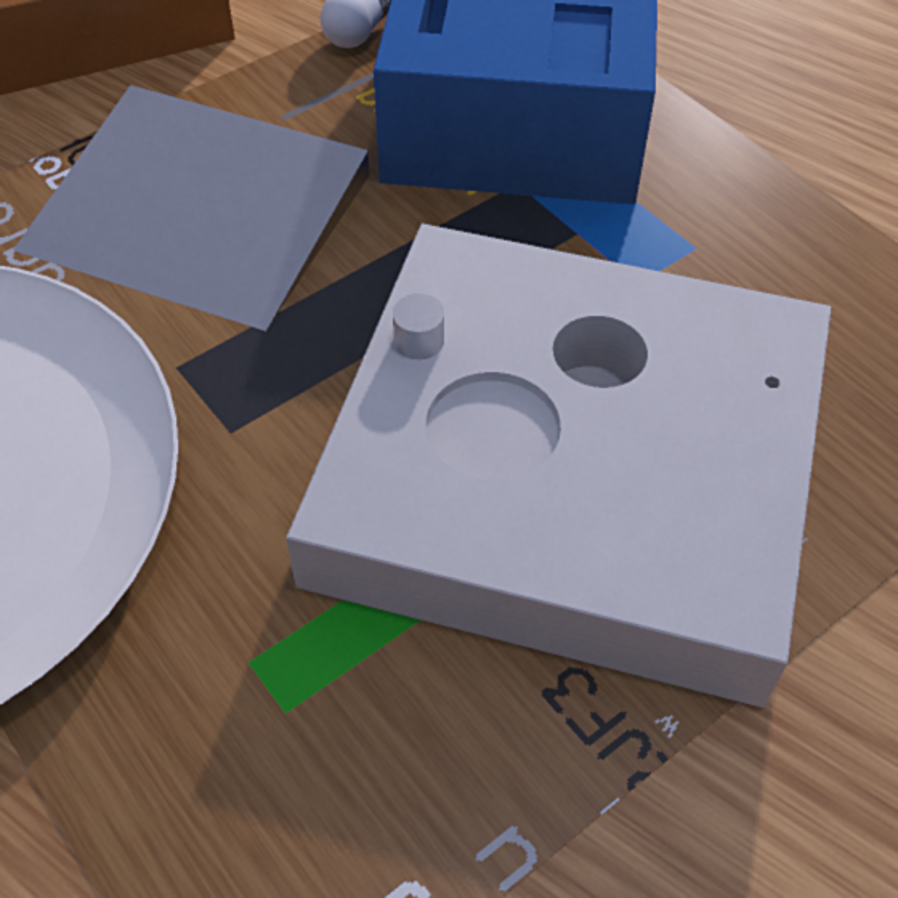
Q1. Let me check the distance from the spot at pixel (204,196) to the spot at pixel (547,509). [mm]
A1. 182 millimeters

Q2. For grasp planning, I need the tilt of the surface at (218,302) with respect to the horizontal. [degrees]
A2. 8°

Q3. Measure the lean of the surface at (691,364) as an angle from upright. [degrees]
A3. 90°

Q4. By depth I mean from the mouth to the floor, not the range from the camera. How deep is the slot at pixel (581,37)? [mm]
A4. 3 millimeters

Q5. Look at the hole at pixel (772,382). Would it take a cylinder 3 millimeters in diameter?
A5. yes

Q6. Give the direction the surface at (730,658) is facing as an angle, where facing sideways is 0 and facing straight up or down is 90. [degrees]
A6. 1°

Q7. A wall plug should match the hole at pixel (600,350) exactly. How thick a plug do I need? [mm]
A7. 28 millimeters

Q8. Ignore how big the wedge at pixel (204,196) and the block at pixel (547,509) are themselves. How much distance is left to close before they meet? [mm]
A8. 38 millimeters

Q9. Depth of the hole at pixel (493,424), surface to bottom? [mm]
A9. 4 millimeters

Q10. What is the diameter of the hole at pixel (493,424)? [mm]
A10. 37 millimeters

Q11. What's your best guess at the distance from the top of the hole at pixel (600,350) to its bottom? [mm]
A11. 23 millimeters

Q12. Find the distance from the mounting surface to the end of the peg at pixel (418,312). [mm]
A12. 12 millimeters

